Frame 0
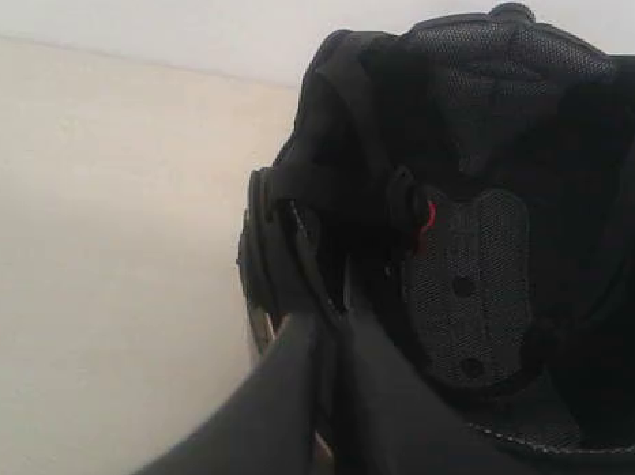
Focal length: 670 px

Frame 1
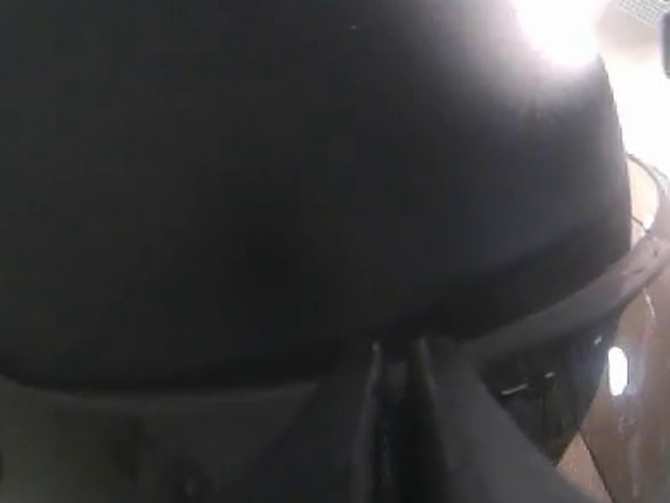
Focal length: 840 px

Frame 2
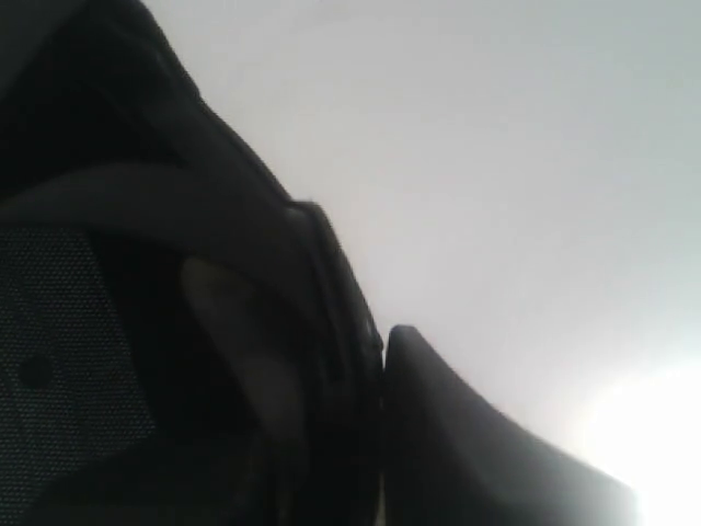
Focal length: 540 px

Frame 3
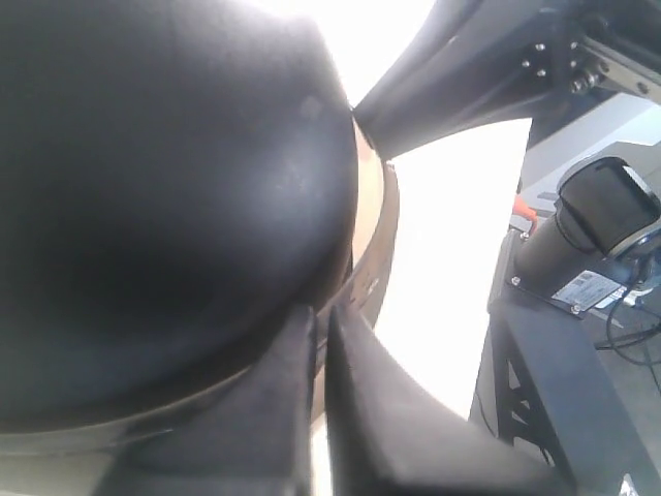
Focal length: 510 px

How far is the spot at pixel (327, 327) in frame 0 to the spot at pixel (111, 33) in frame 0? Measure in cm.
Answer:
around 63.5 cm
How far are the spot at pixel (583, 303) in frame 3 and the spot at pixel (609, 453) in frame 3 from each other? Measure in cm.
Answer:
around 15.6 cm
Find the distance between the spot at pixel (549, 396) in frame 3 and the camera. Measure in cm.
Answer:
around 55.4 cm
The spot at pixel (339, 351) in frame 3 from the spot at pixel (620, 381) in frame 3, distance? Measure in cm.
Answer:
around 59.8 cm
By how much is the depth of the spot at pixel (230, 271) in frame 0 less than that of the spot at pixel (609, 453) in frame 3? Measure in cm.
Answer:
10.6 cm
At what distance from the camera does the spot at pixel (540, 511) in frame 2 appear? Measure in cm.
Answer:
around 5.1 cm
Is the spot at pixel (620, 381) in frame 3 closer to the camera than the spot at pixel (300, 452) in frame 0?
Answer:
no
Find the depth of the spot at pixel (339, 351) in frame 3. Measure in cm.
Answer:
around 9.3 cm
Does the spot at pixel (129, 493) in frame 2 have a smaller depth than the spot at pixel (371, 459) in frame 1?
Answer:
yes
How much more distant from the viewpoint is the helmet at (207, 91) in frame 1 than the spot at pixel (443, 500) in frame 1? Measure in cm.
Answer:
around 6.3 cm
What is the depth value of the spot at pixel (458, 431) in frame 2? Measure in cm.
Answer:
around 7.2 cm
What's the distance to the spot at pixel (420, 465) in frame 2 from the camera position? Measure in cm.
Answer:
around 6.2 cm
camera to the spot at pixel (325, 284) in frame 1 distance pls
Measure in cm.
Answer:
around 13.8 cm
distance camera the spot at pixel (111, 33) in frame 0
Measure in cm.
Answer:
around 66.8 cm
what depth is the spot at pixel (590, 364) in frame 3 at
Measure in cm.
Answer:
around 56.5 cm
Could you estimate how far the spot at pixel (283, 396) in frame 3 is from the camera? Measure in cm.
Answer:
around 7.4 cm
